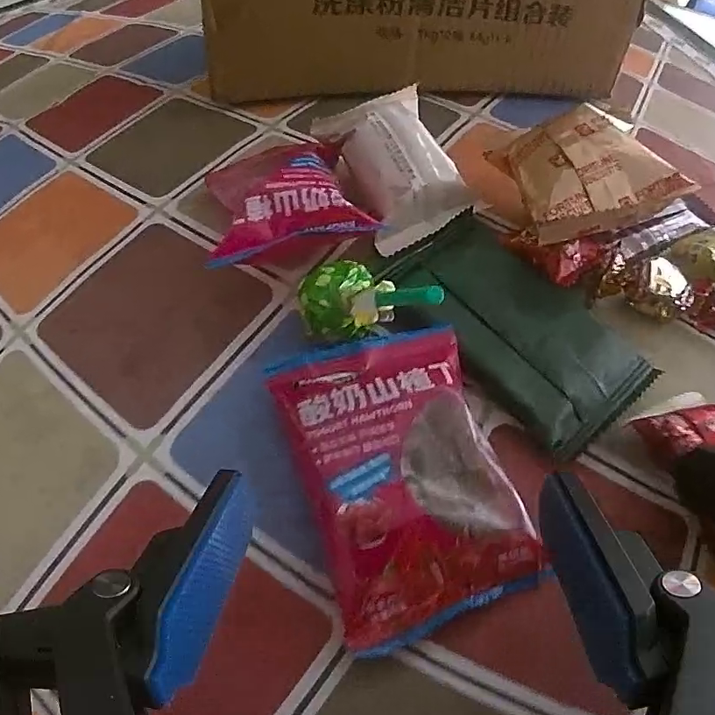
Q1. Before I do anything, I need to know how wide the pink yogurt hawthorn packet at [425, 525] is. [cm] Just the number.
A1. 4.6

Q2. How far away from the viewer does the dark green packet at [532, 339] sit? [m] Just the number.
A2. 0.163

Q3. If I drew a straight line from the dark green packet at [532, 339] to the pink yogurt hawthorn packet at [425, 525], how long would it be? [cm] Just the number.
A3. 7.0

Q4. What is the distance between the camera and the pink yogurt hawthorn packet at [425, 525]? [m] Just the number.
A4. 0.120

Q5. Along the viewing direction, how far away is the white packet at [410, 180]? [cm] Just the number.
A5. 18.5

